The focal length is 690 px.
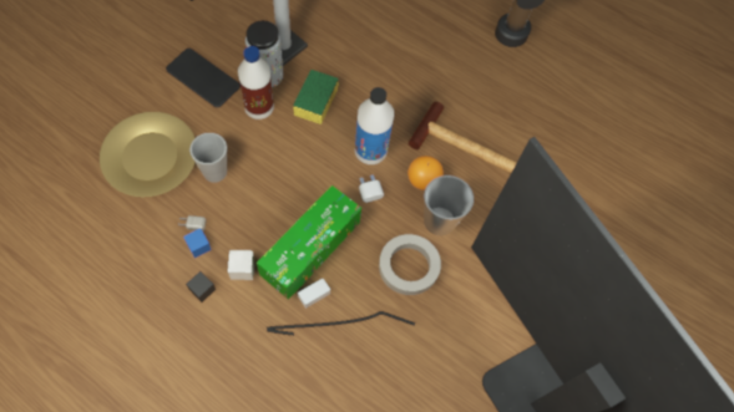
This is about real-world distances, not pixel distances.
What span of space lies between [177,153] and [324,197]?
0.335 meters

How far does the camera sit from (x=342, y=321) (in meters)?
1.253

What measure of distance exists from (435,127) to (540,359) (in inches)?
19.48

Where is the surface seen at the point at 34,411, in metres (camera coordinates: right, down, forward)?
(-0.584, 0.361, 1.152)

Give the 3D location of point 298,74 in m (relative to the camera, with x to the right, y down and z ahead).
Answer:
(-0.149, -0.285, 1.489)

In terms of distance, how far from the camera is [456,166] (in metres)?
1.415

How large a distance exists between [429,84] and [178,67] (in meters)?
0.539

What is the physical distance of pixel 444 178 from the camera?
4.214 feet

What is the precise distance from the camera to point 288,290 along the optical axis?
122.8 centimetres

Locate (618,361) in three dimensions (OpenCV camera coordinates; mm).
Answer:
(329, 205, 931)

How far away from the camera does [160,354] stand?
1.211 m

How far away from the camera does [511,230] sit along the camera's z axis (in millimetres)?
1041

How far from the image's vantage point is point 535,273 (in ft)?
3.390

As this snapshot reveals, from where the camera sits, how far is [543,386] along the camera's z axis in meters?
1.225

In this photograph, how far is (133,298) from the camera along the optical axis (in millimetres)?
1252
